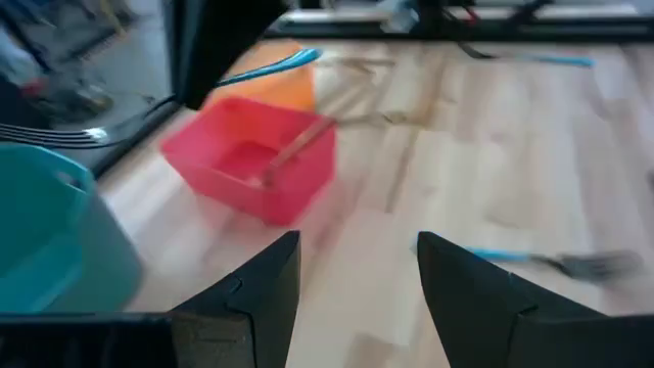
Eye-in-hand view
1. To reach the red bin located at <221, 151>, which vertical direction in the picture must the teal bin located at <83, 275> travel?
Up
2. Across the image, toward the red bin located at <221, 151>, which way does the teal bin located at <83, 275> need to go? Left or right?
Right
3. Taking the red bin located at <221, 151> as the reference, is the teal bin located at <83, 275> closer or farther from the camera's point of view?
Closer
